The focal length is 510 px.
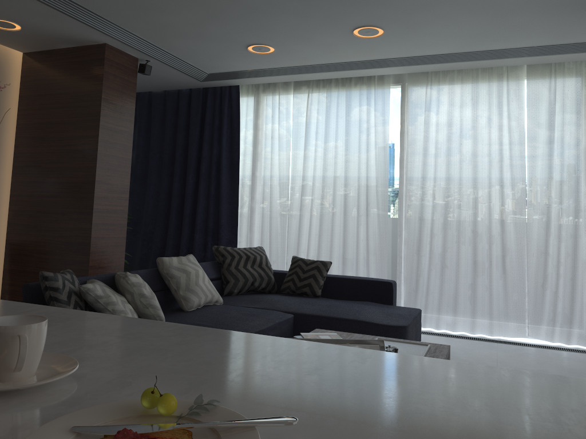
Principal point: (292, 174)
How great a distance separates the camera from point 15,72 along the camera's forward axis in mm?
5065

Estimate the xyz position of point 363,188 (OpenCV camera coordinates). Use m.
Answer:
(0.74, 0.15, 5.35)

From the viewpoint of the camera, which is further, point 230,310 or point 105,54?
point 105,54

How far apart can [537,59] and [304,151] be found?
243 cm

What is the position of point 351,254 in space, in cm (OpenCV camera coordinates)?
(62, 84, 533)

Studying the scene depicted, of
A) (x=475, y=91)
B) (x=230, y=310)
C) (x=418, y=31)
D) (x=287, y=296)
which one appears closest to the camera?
(x=230, y=310)

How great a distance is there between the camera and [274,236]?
564 cm

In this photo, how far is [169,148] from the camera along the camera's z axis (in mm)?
6198

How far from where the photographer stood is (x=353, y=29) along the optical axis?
4051 millimetres

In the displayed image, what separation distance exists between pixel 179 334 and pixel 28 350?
379 millimetres

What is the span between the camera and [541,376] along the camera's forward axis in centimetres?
86

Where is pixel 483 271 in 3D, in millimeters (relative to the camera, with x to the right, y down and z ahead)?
(1804, 919, 4793)

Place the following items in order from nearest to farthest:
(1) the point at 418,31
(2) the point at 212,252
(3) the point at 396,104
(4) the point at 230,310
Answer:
1. (4) the point at 230,310
2. (1) the point at 418,31
3. (3) the point at 396,104
4. (2) the point at 212,252

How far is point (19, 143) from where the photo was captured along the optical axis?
4.89m

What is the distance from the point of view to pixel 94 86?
15.1ft

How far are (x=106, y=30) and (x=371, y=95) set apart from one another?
2.67 m

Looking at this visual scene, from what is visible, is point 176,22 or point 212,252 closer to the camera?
point 176,22

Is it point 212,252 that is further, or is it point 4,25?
point 212,252

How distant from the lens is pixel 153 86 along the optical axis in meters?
6.11

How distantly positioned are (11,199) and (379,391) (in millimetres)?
4993

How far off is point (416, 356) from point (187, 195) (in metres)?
5.24

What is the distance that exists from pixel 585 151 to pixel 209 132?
3.92 m

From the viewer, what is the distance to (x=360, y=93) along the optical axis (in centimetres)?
542
